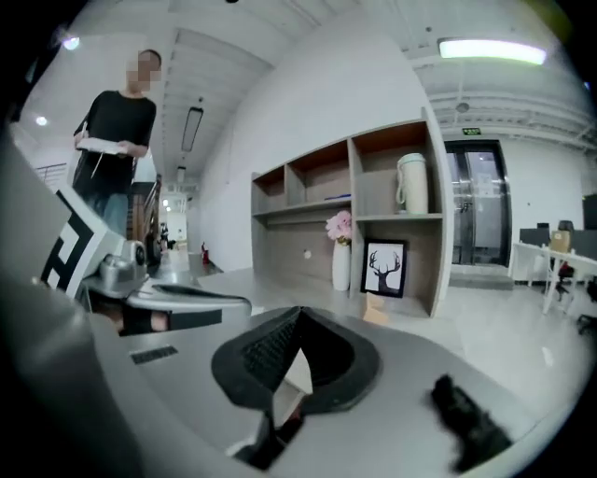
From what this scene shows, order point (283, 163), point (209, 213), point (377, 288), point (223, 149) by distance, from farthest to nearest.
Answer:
point (209, 213) → point (223, 149) → point (283, 163) → point (377, 288)

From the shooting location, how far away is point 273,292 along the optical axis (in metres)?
0.519

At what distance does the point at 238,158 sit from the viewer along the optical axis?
54.06 inches

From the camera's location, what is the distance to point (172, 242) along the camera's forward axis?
337.8 cm

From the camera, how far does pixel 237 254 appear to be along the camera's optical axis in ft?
4.788

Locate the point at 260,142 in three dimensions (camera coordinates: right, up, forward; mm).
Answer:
(-355, 822, 1040)

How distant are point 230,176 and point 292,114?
110.9 centimetres

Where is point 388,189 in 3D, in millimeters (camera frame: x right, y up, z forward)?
(313, 181, 451)

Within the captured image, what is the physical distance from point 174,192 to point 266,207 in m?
4.469

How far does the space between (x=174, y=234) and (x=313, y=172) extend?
15.882ft

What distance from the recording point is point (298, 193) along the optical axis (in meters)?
0.671

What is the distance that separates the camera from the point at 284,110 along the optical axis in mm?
812

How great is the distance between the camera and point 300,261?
760mm

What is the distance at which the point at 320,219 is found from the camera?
0.641m

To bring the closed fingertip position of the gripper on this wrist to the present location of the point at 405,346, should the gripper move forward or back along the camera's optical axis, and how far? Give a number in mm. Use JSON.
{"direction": "back", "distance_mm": 64}

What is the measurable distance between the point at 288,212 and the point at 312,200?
0.132 metres

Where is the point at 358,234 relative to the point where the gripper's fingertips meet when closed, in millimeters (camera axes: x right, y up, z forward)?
(192, 66, 338)

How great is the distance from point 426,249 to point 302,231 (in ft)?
1.812

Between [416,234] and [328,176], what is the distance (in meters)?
0.435

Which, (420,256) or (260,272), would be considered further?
(260,272)

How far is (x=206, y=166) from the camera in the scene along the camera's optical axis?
2690 mm

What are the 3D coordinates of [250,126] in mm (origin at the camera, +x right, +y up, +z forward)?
(-540, 1166, 1188)

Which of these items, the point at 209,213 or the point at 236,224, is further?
the point at 209,213

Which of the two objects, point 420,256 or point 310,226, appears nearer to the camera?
point 420,256

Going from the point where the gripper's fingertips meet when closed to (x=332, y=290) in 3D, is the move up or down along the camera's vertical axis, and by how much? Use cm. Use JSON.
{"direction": "down", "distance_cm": 15.1}

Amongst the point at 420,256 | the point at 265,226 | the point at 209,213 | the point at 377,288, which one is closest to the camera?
the point at 420,256

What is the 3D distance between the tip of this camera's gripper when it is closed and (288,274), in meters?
0.660
